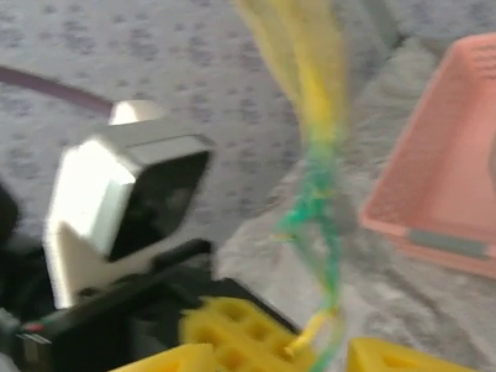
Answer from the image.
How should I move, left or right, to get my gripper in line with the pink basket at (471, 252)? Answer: right
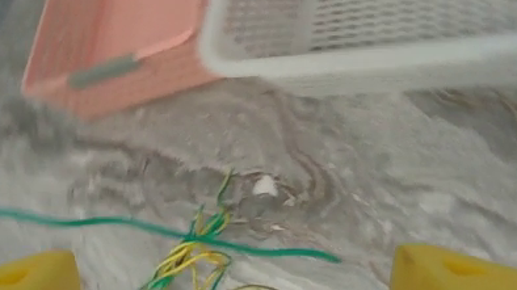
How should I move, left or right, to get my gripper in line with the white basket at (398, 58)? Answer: right
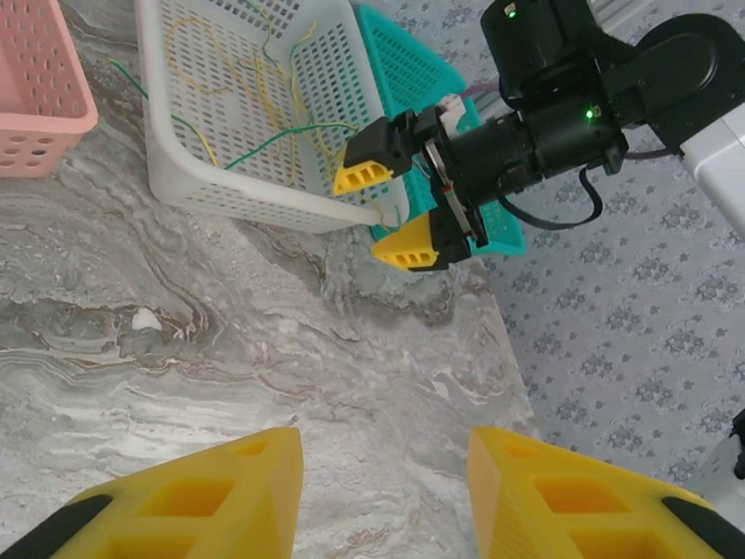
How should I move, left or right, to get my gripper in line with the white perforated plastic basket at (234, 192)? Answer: left
